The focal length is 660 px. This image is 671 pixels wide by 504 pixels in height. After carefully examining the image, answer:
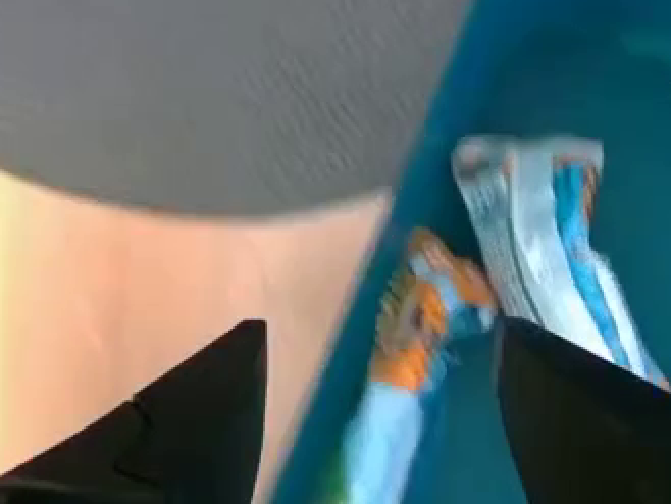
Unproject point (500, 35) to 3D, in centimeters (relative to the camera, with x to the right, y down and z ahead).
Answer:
(4.4, -5.9, 17.9)

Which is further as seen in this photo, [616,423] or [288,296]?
[288,296]

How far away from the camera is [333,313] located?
209 millimetres

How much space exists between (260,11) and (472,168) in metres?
0.08

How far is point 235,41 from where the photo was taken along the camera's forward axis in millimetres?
204

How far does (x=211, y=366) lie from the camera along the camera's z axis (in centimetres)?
8.4

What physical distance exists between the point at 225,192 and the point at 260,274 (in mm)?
28

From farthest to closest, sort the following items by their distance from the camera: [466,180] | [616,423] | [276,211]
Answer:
[276,211], [466,180], [616,423]

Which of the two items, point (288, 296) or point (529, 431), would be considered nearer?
point (529, 431)

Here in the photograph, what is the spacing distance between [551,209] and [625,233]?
0.04 meters

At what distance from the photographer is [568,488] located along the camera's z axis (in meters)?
0.08

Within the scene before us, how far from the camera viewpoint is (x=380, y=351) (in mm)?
173

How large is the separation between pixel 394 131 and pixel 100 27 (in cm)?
10.1

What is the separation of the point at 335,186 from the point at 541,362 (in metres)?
0.12

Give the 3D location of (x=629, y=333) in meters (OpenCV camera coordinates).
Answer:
(0.077, 0.021, 0.177)

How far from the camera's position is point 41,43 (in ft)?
0.69

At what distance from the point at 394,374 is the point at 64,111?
13.7 centimetres

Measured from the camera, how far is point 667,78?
0.19 m

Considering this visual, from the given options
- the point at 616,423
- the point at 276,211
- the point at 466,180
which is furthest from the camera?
the point at 276,211

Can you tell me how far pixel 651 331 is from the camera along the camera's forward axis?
0.20 meters

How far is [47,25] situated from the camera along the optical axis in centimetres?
21.1

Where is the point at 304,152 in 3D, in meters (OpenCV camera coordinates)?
(-0.010, -0.031, 0.204)

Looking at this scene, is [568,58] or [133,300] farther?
[133,300]
